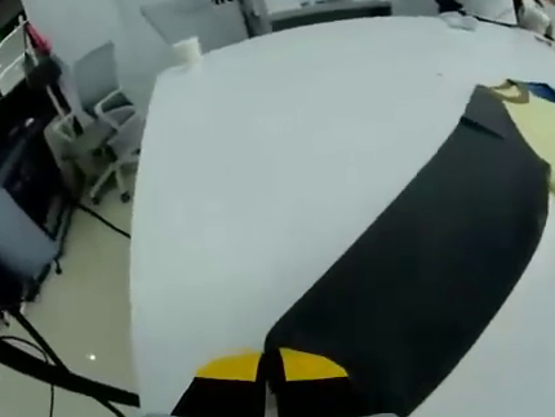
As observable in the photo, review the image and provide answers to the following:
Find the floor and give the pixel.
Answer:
(27,394)

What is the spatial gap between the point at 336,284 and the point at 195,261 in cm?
11.2

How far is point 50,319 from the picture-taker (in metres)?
1.142

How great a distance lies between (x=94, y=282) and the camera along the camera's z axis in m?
1.275

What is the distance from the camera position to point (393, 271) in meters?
0.164

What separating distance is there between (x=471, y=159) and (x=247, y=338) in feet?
0.804

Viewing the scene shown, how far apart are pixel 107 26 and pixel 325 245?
234.3 centimetres

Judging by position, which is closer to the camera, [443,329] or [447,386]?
[447,386]

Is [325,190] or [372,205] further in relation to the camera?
[325,190]

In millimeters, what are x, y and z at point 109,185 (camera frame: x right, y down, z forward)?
(-1343, -206, 1897)

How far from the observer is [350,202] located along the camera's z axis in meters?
0.219

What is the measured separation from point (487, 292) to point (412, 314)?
2.28 inches

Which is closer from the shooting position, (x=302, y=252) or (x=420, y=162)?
(x=302, y=252)

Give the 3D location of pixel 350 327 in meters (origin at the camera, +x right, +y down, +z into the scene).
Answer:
(0.043, 0.069, 0.146)

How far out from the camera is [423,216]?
18.6 centimetres

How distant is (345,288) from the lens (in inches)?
6.44

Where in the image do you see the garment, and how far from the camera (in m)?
(429, 266), 0.160 m

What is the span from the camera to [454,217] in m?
0.177

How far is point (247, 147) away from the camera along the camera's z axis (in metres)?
0.303
